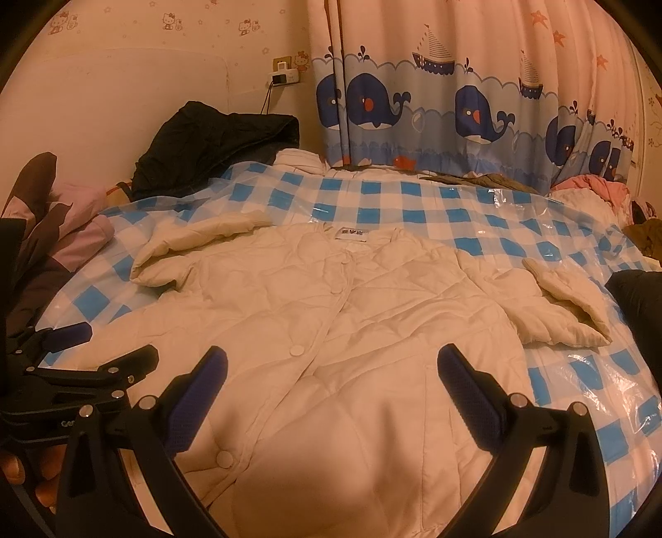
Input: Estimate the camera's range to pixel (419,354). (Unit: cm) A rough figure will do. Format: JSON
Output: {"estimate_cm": 20}
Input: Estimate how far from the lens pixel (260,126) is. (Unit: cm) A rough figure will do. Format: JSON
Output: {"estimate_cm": 69}
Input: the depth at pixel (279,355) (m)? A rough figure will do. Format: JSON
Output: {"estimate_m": 0.23}
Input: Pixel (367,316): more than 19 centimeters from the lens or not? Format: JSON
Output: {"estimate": true}
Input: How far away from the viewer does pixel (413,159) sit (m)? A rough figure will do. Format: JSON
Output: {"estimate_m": 0.83}
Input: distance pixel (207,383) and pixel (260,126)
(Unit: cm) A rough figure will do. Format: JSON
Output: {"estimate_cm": 82}
